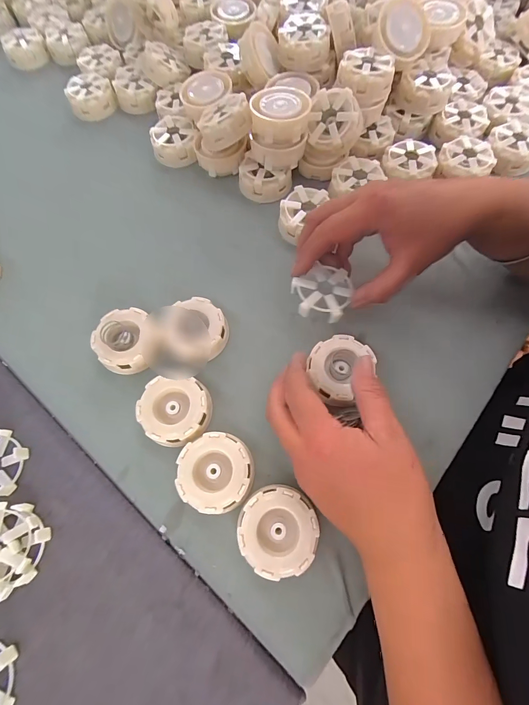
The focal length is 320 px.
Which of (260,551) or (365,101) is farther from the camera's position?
(365,101)

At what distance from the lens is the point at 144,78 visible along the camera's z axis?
1.362 ft

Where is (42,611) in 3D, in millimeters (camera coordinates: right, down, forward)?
(-164, 191, 237)

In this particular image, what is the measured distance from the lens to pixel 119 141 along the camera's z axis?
424 mm

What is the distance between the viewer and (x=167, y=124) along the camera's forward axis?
399 millimetres

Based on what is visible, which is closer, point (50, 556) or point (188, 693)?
point (188, 693)

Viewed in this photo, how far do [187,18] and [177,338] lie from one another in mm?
468

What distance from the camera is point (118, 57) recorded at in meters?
0.435

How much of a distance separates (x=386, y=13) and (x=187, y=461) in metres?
0.505

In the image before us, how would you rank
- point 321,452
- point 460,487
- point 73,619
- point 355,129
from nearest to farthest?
point 321,452
point 73,619
point 460,487
point 355,129

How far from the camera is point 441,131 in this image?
383 millimetres

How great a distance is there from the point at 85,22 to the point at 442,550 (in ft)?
2.432

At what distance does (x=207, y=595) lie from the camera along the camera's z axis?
24.2 cm

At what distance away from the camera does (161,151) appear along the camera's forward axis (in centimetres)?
38.8

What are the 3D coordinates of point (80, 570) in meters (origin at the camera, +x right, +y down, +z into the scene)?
(-0.141, 0.167, 0.246)

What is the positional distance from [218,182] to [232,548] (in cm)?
39.5

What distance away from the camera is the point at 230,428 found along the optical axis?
287 millimetres

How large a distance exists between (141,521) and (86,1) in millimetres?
709

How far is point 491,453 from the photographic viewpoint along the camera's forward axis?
0.928ft

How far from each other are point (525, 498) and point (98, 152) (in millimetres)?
557

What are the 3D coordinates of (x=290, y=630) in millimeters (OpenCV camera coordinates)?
(20, 205, 236)

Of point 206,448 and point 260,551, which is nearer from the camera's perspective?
point 260,551

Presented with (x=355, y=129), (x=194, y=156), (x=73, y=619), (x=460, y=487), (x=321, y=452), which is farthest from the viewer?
(x=194, y=156)
